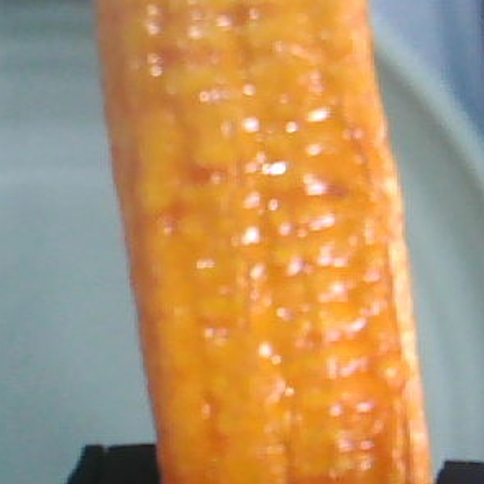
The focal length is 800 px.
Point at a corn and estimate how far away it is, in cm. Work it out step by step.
Position in the image: (255, 169)
Edge pixels: (149, 373), (414, 338)
Size in pixels = √((414 − 149)² + (373 − 338)²) = 267 px
True size ≈ 2.9 cm
Distance = focal length × true size ÷ size in pixels = 800 × 2.9 ÷ 267 = 8.7 cm
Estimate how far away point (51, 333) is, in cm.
16.1
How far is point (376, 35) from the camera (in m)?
0.15
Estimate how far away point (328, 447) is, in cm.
8.3
